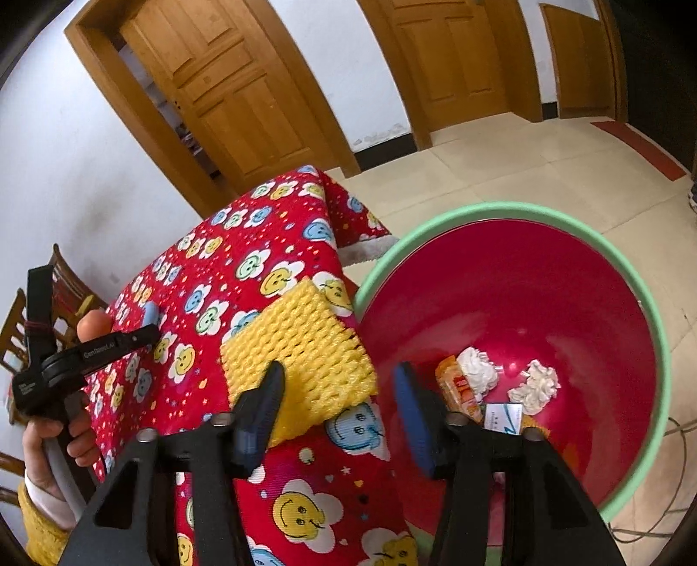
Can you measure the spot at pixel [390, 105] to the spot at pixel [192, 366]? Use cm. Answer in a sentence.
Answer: It's about 143.5 centimeters.
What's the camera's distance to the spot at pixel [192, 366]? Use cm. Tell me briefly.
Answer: 18.6 centimeters from the camera.
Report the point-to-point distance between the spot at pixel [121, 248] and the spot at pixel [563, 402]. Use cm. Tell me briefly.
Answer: roughly 229.8 centimeters
